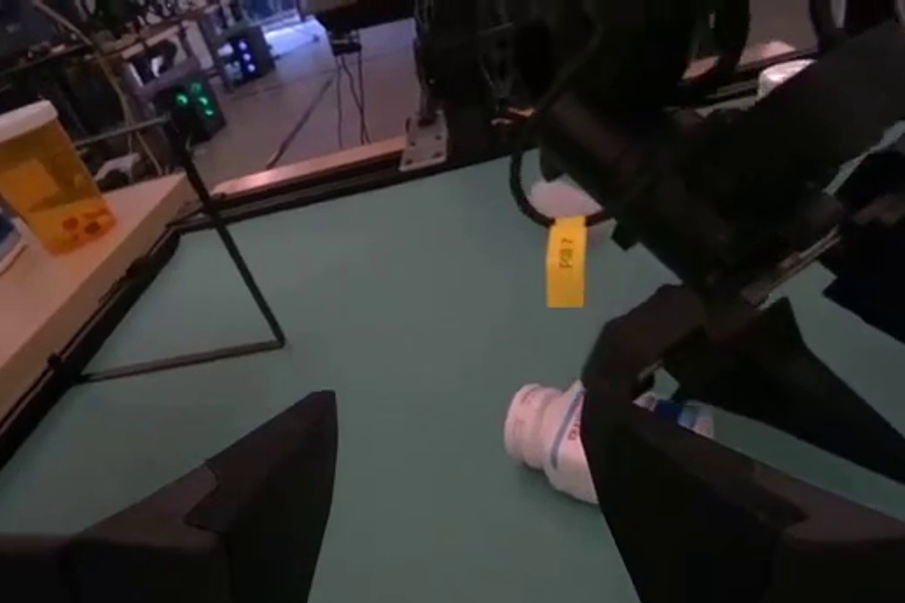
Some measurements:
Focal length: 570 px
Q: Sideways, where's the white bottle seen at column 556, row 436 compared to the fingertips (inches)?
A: Around 2.1 inches right.
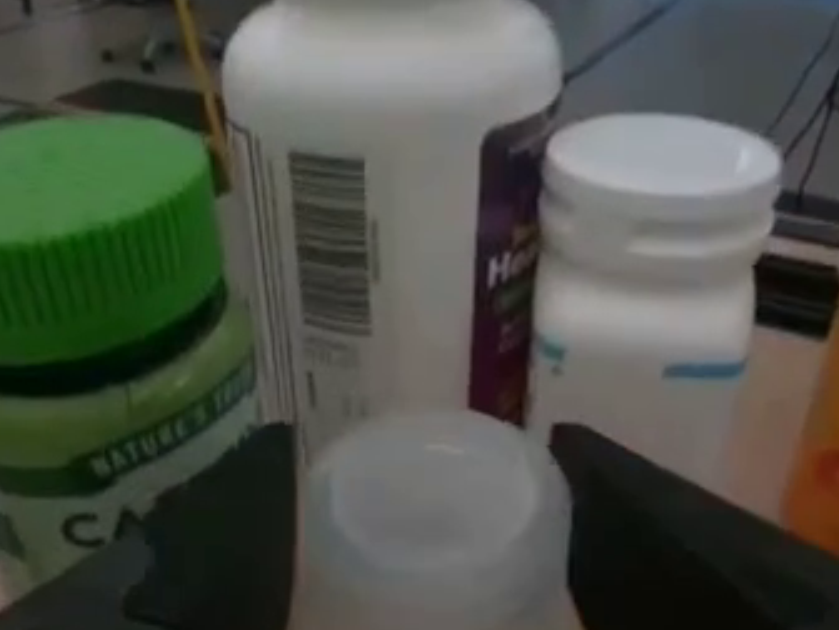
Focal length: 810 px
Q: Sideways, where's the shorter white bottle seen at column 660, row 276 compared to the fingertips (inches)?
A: Around 1.6 inches right.
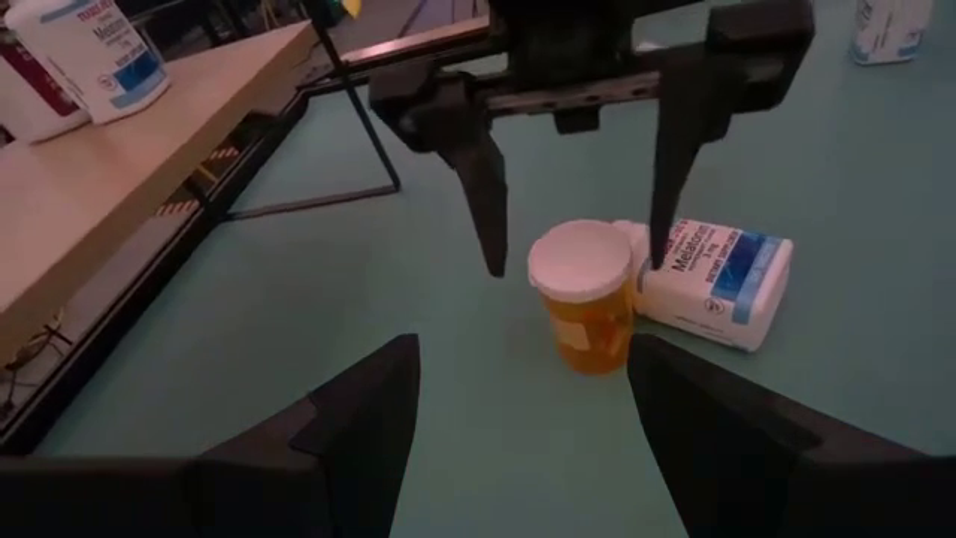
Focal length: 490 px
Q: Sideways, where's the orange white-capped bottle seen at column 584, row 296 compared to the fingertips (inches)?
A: Around 1.2 inches right.
